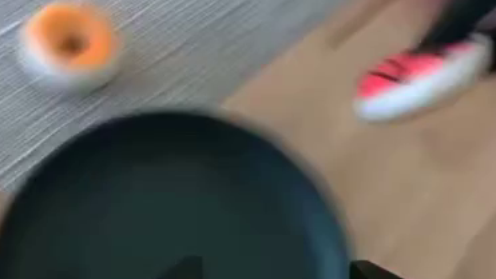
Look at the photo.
Would moving the gripper 23 centimeters in its pointing direction leave it still before the dark plate at [147, 239]?
[a] No [b] Yes
[a]
What direction, left or right, puts the gripper in line with the dark plate at [147, 239]?
[a] left [b] right
[a]
